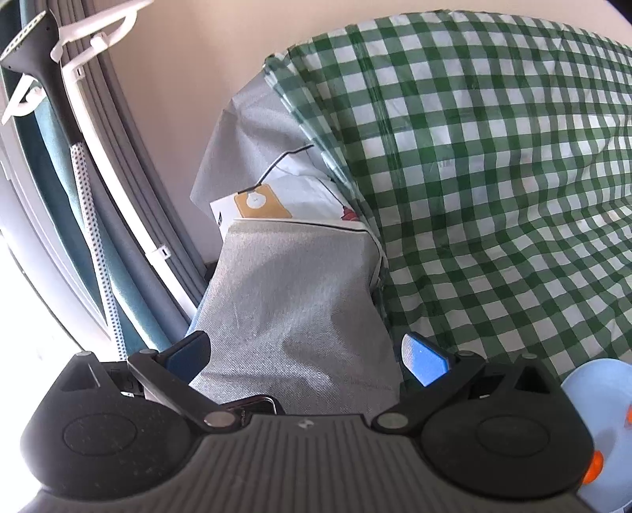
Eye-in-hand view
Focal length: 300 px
* **the spot at column 365, row 305 depth value (centimeters):** 25
* **the spot at column 254, row 69 depth value (centimeters):** 54
* **the spot at column 249, row 289 depth value (centimeters):** 25
